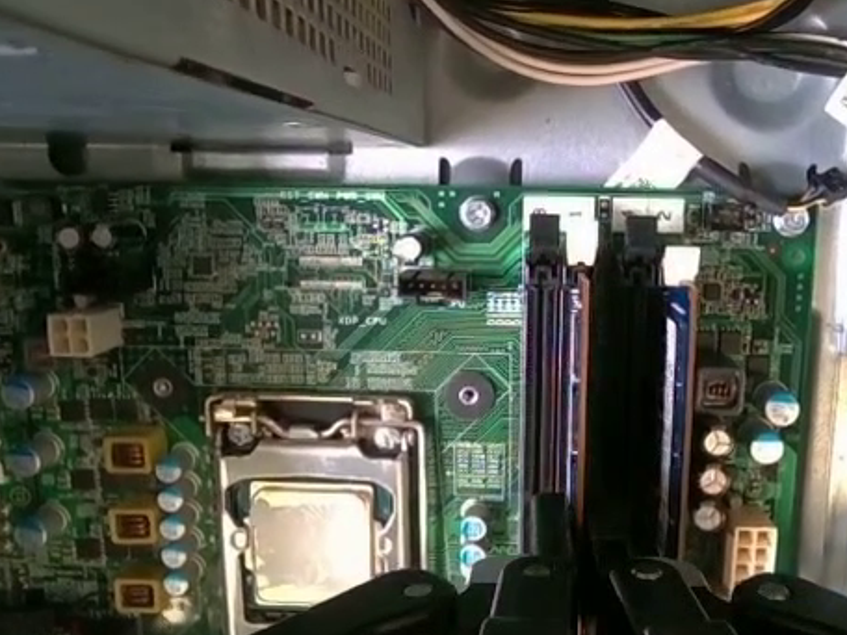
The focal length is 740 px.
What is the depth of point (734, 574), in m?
0.169
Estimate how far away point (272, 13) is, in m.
0.073
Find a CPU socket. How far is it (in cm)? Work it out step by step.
Position in the image: (322, 491)
Edge pixels: (222, 517), (421, 496)
Apparent size = √((421 − 222)² + (517 − 496)²) = 200 px
Real size ≈ 4.9 cm
Depth = focal length × real size / apparent size = 740 × 4.9 / 200 = 18.1 cm
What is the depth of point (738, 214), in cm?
16.6
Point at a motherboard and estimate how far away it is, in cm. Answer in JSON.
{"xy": [223, 403], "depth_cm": 17.4}
